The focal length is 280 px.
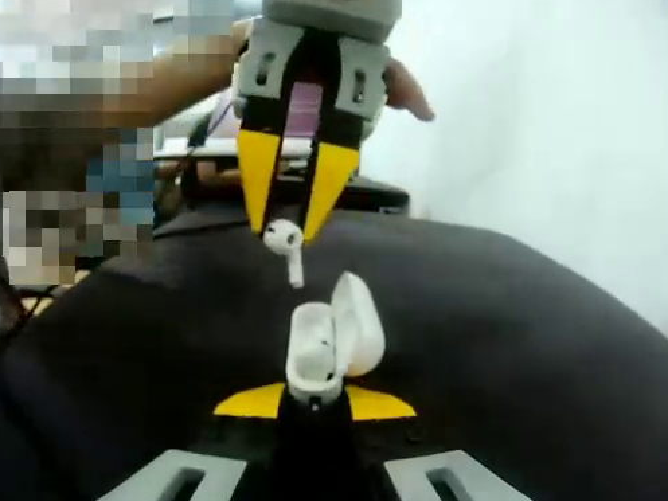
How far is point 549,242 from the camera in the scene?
47.0cm

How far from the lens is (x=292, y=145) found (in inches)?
22.70

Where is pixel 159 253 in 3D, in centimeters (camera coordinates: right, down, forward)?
(-18.2, 0.2, 25.8)

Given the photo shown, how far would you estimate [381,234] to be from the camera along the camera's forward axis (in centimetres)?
42.9

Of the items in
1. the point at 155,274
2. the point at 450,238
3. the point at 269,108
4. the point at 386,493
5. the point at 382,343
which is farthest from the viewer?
the point at 450,238

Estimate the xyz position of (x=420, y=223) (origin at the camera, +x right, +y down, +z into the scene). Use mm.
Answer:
(176, -55, 561)

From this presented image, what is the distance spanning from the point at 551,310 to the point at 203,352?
0.313 meters

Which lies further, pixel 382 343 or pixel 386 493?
pixel 382 343

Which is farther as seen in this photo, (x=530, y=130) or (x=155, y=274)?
(x=530, y=130)

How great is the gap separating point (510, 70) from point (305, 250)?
71.8 centimetres

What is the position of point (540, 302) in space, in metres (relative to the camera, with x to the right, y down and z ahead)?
(0.226, 0.055, 0.246)

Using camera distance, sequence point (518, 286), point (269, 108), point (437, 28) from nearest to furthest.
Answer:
point (269, 108) → point (518, 286) → point (437, 28)

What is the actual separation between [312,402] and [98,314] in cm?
15.8

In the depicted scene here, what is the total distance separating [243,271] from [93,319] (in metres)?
0.137

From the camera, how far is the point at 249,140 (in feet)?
0.386

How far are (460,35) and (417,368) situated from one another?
1.087 m

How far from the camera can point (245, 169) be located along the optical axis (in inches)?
4.58

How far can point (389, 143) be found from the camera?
1.557 meters

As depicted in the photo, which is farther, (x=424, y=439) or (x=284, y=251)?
(x=284, y=251)

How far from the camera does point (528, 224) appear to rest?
0.534 m

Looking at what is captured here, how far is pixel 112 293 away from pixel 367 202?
3.761ft

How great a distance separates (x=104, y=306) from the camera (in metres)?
0.150

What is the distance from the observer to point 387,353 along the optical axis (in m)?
0.157
